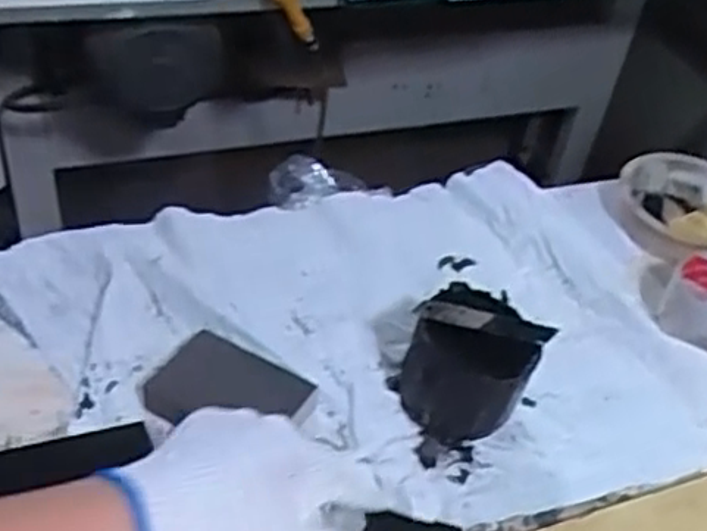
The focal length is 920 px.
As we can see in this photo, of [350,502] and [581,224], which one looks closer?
[350,502]

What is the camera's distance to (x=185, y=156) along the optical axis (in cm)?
182.5

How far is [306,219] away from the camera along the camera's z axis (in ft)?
2.692

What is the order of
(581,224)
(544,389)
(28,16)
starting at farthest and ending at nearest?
(28,16) → (581,224) → (544,389)

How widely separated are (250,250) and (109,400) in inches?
7.35

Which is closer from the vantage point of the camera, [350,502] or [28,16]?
[350,502]

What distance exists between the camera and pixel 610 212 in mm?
868

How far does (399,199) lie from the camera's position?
860 mm

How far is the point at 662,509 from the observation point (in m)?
0.612

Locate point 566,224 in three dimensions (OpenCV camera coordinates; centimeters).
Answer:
(19.6, -3.7, 83.7)

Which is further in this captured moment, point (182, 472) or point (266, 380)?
point (266, 380)

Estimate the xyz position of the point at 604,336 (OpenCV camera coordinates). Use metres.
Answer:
(0.204, 0.057, 0.734)

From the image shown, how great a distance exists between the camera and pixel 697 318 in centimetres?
73.5

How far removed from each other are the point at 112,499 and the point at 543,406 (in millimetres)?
378

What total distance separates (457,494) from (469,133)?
157.9 centimetres

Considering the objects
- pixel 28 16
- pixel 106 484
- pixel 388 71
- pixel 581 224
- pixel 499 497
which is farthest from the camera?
pixel 388 71

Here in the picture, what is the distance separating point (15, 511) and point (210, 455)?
0.290 feet

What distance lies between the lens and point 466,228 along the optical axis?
0.816 m

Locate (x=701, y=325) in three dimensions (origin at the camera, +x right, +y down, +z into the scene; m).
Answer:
(0.278, 0.048, 0.722)

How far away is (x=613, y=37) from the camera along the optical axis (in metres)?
2.031

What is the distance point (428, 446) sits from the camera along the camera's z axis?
0.643 m

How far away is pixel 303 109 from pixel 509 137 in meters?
0.612

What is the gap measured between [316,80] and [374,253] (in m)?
0.961
